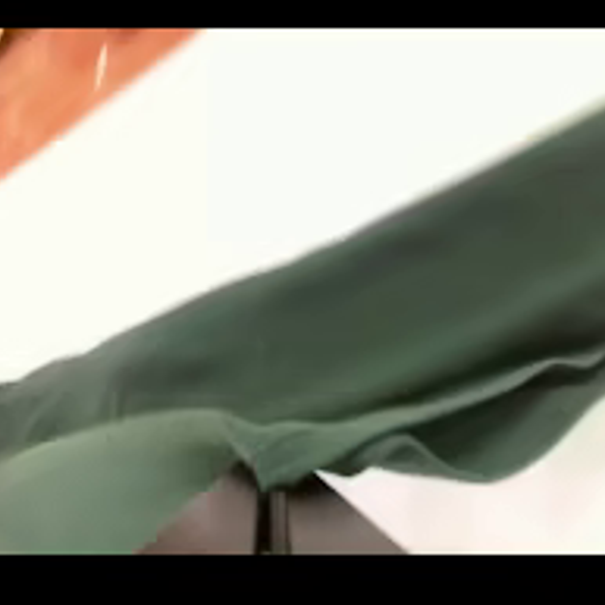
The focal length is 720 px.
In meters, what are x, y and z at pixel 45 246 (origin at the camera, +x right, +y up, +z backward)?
(-0.243, 0.053, -0.669)

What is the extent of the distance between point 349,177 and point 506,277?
0.442 ft

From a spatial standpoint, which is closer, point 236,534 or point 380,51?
point 236,534

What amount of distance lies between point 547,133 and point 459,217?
5.9 cm

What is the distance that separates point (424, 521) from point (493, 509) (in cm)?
3.7

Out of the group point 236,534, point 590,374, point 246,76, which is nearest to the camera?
point 236,534

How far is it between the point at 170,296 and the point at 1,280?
0.282 m

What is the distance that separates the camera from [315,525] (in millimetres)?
143

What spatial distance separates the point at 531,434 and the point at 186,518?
226 millimetres

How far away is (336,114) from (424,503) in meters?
0.239

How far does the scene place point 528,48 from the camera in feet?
1.230

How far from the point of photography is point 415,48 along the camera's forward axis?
422 mm

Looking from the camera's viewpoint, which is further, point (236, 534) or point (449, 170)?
point (449, 170)

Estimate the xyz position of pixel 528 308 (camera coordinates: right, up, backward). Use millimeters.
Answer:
(102, -3, -332)

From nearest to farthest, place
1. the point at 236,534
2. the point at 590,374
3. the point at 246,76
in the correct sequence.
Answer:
the point at 236,534, the point at 590,374, the point at 246,76

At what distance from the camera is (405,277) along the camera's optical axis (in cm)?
36.2

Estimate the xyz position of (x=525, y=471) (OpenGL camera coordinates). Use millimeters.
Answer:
(102, -78, -334)

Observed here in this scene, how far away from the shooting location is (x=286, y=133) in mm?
480

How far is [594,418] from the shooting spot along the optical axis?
0.319 metres

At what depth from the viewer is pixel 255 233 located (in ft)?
1.586

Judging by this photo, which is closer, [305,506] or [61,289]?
[305,506]

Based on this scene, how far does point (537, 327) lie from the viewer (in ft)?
1.083

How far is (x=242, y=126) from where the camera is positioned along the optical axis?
51.0cm
